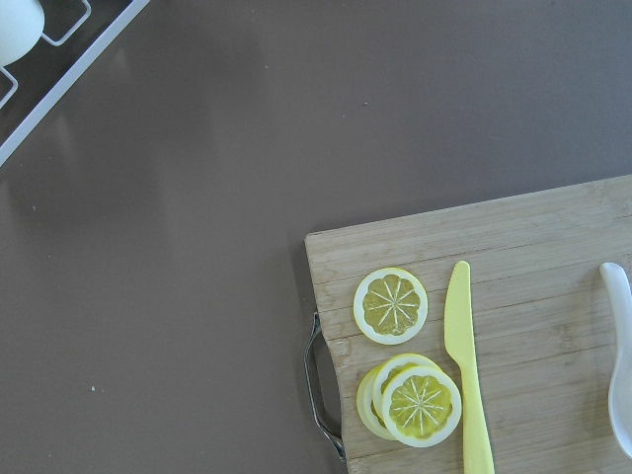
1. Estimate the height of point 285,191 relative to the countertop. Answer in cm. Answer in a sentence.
It's 0 centimeters up.
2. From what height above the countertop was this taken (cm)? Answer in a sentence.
It's 38 centimeters up.
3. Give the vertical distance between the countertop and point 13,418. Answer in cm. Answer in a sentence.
It's 0 centimeters up.
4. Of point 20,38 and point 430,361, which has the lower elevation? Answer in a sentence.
Point 430,361 is lower.
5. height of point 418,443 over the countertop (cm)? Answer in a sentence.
It's 3 centimeters up.
